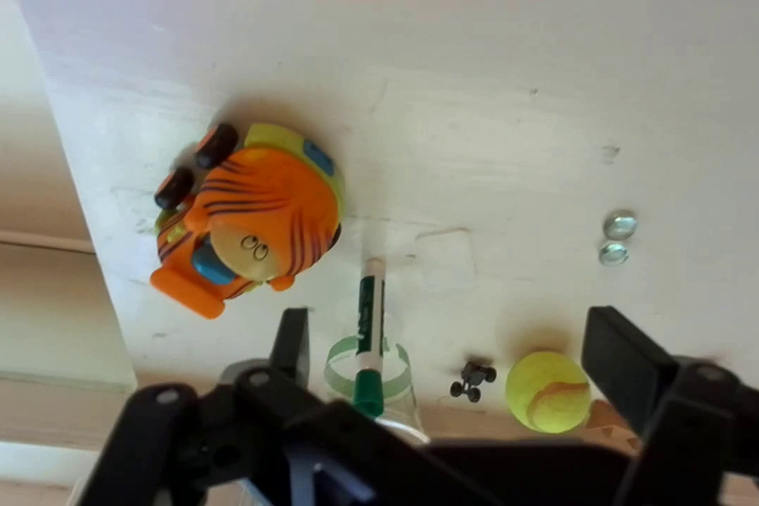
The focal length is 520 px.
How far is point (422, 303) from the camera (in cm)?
39.1
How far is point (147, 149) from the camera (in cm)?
31.0
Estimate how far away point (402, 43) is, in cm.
25.9
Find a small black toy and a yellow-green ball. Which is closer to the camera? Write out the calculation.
Small black toy: pixel (476, 373), depth: about 42.8 cm
Yellow-green ball: pixel (547, 384), depth: about 38.1 cm
Compare the depths: 38.1 < 42.8
Closer to the camera: yellow-green ball
